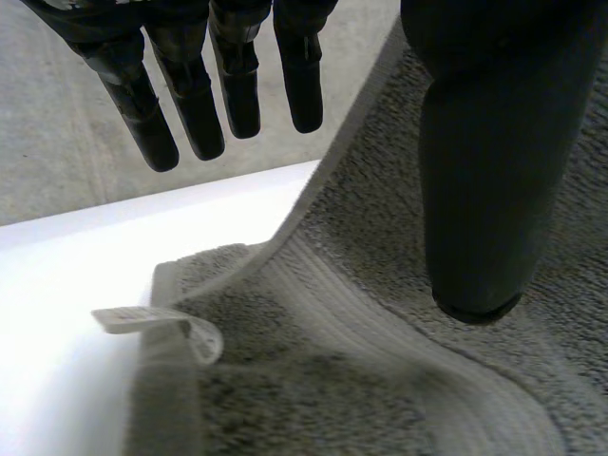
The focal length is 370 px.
how far is the point at (x=11, y=95) from the point at (x=32, y=20) in real life
=> 10.2 cm
What is the distance between the point at (x=358, y=73) and the point at (x=130, y=181), measured point to point?
=> 54.0 cm
Estimate depth: the point at (x=32, y=20).
=> 48.5 cm
distance from camera to the point at (x=99, y=198)?
=> 57.3 cm
Could you check which is nearer to the camera, the point at (x=11, y=95) or the point at (x=358, y=73)?
=> The point at (x=11, y=95)
Please estimate how far the point at (x=99, y=198) lies from the point at (x=285, y=123).
=> 36.7 cm
The point at (x=130, y=181) — depth?
=> 59.5 cm
Looking at this photo, what's the depth of the point at (x=285, y=123)?
=> 74.5 cm
